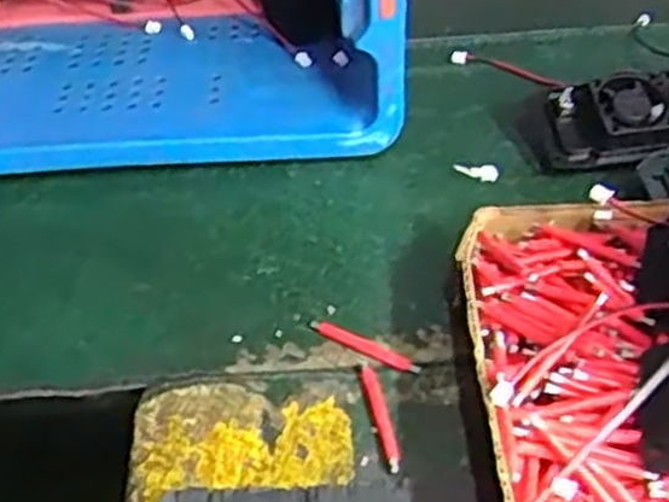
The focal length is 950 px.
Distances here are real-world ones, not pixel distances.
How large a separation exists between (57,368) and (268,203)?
5.90 inches

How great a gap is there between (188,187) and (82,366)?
0.135m

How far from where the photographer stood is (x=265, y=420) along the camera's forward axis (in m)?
0.420

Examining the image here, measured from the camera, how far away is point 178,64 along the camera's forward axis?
0.617 m

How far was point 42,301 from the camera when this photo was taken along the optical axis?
1.589 feet

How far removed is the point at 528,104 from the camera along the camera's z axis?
0.560 metres

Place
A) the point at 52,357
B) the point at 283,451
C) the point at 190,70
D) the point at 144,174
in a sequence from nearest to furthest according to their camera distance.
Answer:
the point at 283,451 < the point at 52,357 < the point at 144,174 < the point at 190,70

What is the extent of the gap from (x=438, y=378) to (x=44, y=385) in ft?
0.602

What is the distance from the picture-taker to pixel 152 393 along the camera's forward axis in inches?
17.12

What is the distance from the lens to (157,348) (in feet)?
1.502

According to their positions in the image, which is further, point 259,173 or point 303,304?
point 259,173

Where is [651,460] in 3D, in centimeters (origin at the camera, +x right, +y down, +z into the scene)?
(12.1, 8.0, 36.0)

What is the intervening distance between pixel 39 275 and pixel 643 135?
0.332 metres

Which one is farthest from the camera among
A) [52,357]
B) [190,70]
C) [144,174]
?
[190,70]

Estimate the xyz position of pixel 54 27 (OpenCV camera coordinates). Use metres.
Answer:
(-0.191, -0.153, 0.655)

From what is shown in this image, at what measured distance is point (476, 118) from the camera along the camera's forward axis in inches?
22.60

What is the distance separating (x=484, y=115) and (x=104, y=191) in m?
0.229

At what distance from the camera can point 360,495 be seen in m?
0.389

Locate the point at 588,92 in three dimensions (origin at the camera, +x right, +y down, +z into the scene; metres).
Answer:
(0.142, -0.089, 0.531)

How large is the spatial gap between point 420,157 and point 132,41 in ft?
0.729

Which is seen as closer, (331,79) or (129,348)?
(129,348)

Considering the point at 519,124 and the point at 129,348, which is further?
the point at 519,124

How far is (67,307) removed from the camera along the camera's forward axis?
0.478m
